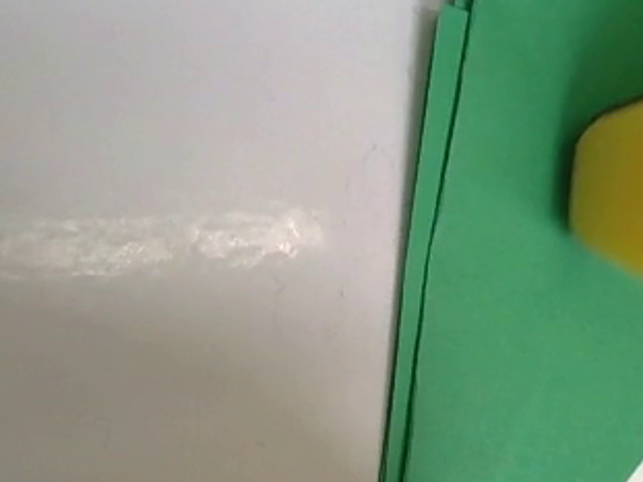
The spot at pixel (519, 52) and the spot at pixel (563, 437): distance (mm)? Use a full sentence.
The distance of the spot at pixel (519, 52) from the spot at pixel (563, 437) is about 49 millimetres.
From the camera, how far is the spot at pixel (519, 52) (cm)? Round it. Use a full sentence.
The spot at pixel (519, 52) appears at a camera distance of 10 centimetres.
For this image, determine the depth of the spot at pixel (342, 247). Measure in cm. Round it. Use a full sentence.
The spot at pixel (342, 247) appears at a camera distance of 9 centimetres.
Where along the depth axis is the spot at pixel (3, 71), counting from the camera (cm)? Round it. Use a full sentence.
The depth of the spot at pixel (3, 71) is 7 centimetres.
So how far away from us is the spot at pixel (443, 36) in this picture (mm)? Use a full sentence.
Relative to the camera, the spot at pixel (443, 36) sits at a depth of 91 millimetres.
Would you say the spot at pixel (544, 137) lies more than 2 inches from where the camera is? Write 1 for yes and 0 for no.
1
